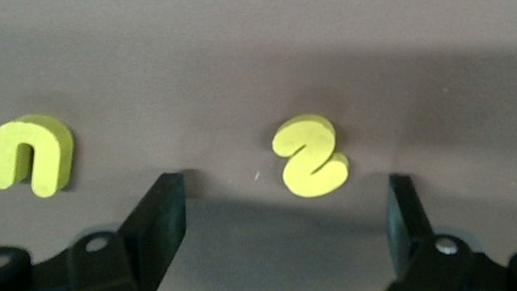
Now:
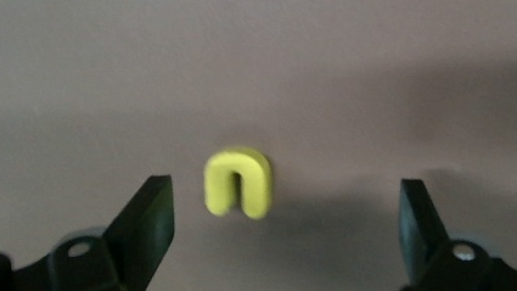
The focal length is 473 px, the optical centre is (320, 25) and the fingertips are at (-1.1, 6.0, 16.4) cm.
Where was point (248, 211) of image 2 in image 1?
[36, 188]
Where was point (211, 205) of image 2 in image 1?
out of view
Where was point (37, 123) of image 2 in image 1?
out of view
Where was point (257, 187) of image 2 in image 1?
[51, 163]
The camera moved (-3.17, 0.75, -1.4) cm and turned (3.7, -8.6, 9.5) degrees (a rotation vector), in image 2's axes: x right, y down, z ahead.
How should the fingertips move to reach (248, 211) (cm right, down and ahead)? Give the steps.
In image 1: (36, 188)
Lens distortion: small
Without the rotation = (36, 188) rotated by (-3.7, 8.6, -9.5) degrees = (150, 248)
Parallax in x = 150 − 248 = -98 px
Pixels from centre = 150 − 320 = -170 px
Depth = (focal length × move right − pixels from centre × move ahead) / parallax = (473 × (-3.17) − (-170) × (-1.4)) / (-98) = (-1499.41 − 238) / (-98) = -1737.41 / (-98) = 17.7 cm
Right of the camera = (x − centre x) × depth / focal length = (248 − 320) × 17.7 / 473 = -2.7 cm
Down from the camera = (y − centre y) × depth / focal length = (211 − 25) × 17.7 / 473 = 7.0 cm
Offset = (right, down, depth) − fingertips = (-2.7, 7.0, 17.7) − (-1.1, 6.0, 16.4) = (-1.6, 1.0, 1.3) cm
Between the fingers? maybe
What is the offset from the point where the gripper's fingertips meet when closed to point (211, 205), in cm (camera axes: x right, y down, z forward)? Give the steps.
In image 1: out of view, so can't triangulate
Depth by eye ≈ 17.6 cm
Right of the camera = (x − centre x) × depth / focal length = (211 − 320) × 17.6 / 473 = -4.1 cm
Down from the camera = (y − centre y) × depth / focal length = (205 − 25) × 17.6 / 473 = 6.7 cm
Offset = (right, down, depth) − fingertips = (-4.1, 6.7, 17.6) − (-1.1, 6.0, 16.4) = (-3.0, 0.7, 1.2) cm
Between the fingers? maybe
